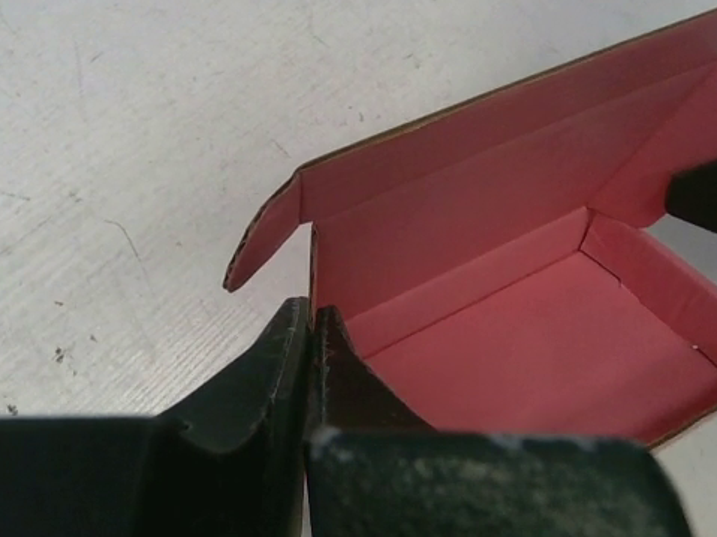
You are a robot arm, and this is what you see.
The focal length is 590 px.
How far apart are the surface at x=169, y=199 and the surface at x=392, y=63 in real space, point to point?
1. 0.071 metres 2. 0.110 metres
2
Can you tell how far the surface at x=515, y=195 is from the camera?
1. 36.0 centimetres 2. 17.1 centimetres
2
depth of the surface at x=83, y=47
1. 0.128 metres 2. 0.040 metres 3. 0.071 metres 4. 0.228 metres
4
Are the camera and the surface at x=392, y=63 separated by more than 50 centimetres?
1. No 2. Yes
1
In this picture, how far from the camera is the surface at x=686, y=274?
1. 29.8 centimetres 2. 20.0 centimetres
2
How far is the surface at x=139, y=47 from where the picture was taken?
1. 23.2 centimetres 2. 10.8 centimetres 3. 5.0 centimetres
1
